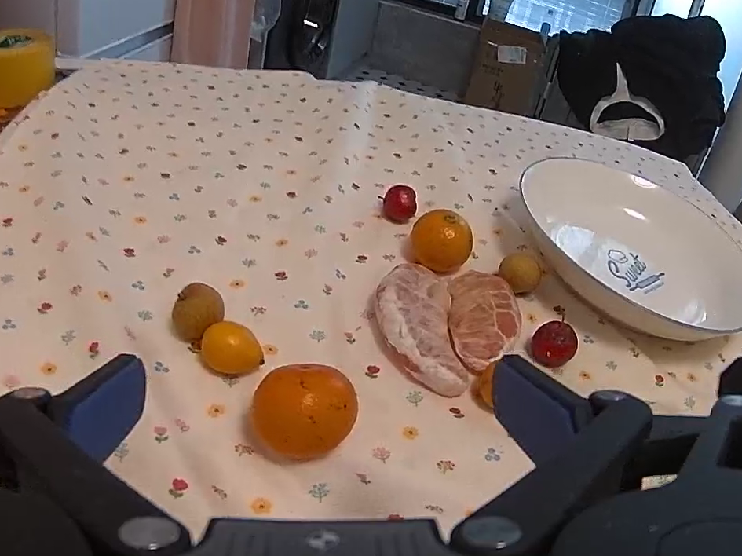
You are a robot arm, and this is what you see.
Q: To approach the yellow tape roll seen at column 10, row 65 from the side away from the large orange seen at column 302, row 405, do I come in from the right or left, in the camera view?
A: left
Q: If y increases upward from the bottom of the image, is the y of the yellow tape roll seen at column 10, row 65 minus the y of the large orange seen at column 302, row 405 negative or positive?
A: positive
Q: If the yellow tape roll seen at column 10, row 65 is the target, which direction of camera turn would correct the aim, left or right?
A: left
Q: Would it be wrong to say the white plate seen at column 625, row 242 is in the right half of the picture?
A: no
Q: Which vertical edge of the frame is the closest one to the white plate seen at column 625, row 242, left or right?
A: right
